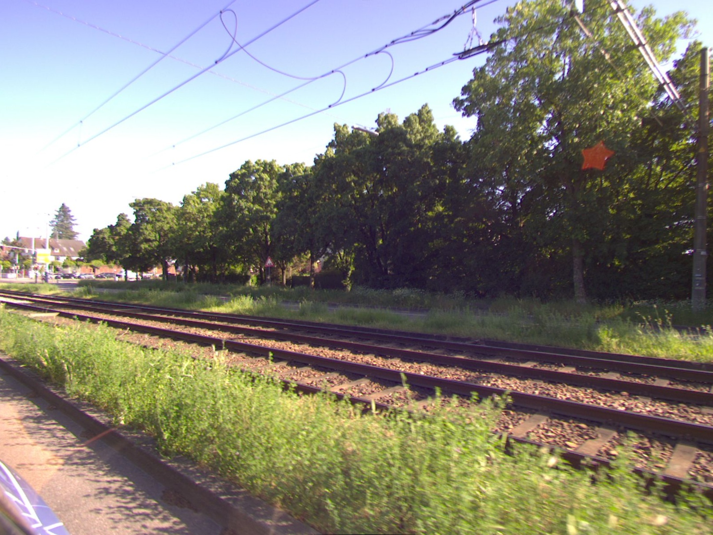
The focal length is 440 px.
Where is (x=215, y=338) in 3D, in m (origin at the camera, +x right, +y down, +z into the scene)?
(-3.62, 1.77, 11.54)

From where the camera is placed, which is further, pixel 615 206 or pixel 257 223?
pixel 257 223

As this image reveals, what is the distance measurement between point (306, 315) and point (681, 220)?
17.4 metres

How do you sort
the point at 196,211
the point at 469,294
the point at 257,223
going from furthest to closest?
the point at 196,211, the point at 257,223, the point at 469,294

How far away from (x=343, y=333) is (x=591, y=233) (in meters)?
13.7

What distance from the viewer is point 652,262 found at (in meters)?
20.1

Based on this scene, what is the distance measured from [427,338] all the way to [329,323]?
148 inches

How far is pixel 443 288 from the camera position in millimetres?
28787

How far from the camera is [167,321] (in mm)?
17152

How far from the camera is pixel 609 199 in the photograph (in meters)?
23.8

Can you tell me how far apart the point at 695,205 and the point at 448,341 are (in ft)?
57.9

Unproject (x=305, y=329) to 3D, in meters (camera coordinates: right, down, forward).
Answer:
(-1.44, 1.70, 12.67)

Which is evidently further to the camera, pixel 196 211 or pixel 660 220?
pixel 196 211

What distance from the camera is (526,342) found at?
9350mm

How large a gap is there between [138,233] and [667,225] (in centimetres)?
6003

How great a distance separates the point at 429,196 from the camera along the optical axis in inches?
948

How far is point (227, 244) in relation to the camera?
41.7 meters

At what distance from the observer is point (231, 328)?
14.5 metres

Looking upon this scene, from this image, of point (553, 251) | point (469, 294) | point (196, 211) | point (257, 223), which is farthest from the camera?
point (196, 211)

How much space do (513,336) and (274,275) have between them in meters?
55.9

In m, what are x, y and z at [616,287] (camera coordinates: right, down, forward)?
(12.63, 0.94, 21.24)

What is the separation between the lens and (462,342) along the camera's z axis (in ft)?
33.0

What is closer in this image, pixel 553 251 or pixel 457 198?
pixel 553 251
